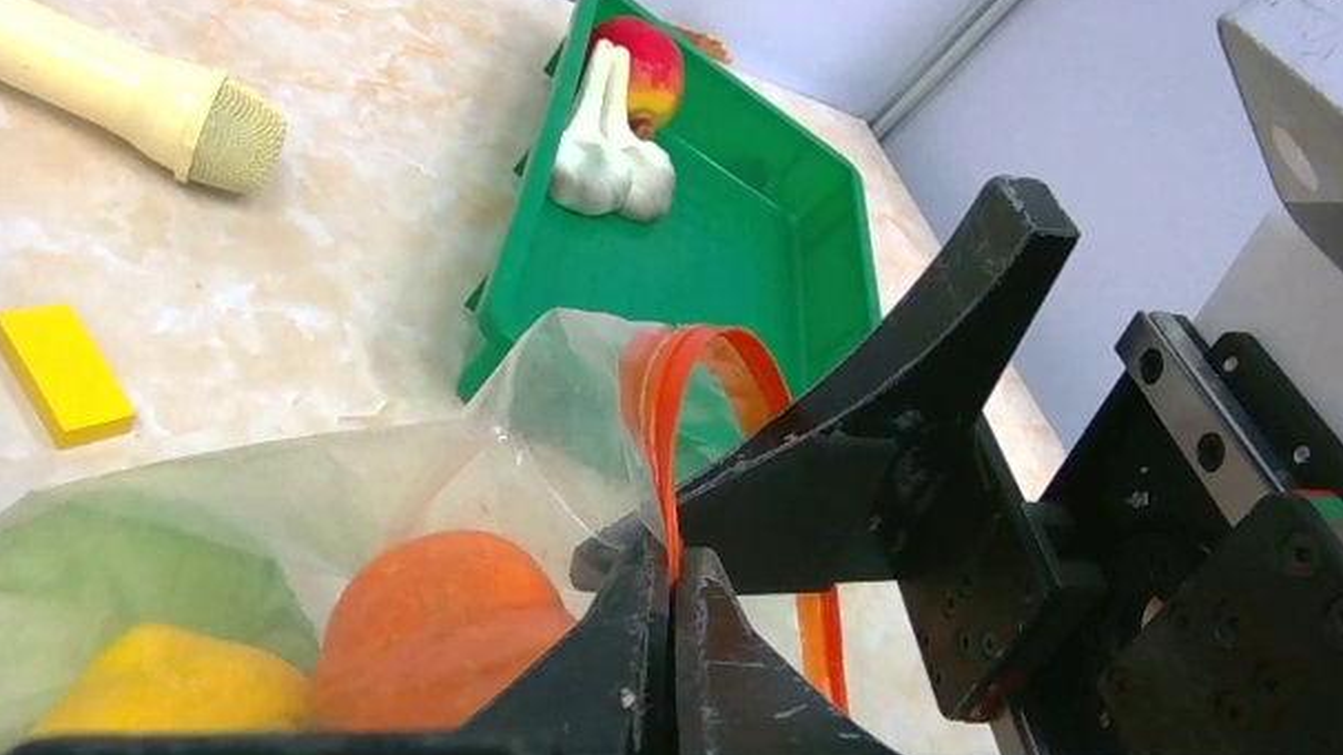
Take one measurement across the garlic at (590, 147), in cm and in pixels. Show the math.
Actual size ≈ 9.9 cm
Endpoints: (590, 52), (590, 213)
Size in the image = 213 - 52 = 161 px
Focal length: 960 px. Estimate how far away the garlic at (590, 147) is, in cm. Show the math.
Distance from the camera = focal length × actual size / size in the image = 960 × 9.9 / 161 = 59.0 cm
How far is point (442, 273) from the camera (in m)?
0.484
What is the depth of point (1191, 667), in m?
0.138
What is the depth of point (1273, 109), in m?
0.117
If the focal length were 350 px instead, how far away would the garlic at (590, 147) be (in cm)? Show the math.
Distance from the camera = focal length × actual size / size in the image = 350 × 9.9 / 161 = 21.5 cm
